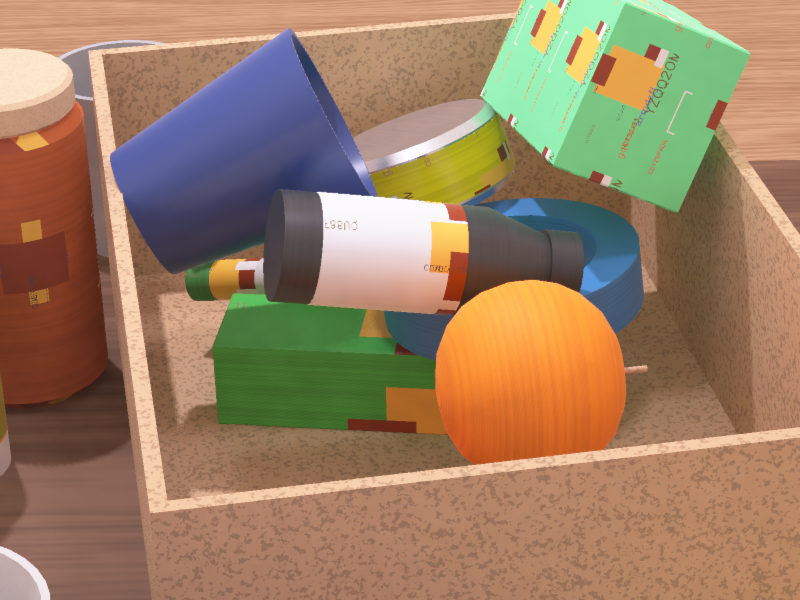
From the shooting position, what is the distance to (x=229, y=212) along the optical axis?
0.92 metres

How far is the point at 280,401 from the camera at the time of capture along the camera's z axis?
3.207 ft

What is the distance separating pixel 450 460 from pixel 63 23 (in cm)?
248.4

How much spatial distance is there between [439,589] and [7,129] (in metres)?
0.30

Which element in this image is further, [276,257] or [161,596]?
[276,257]

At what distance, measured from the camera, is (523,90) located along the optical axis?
3.233 ft

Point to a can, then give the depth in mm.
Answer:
(439, 154), 988 mm

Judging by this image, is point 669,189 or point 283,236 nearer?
point 283,236

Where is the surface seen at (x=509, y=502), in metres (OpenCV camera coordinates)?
(0.036, 0.066, 0.747)

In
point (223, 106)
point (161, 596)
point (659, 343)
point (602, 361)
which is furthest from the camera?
point (659, 343)

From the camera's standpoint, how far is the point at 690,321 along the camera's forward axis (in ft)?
3.37

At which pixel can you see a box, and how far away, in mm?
[616,91], 920 mm

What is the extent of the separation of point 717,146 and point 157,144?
23.3 centimetres

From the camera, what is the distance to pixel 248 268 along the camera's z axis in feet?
3.32

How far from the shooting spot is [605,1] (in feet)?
3.05

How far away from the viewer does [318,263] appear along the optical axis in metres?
0.87

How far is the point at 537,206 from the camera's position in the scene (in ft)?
3.31

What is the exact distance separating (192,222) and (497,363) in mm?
160

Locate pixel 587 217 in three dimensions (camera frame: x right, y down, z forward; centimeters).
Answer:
(8.1, -3.6, 99.1)
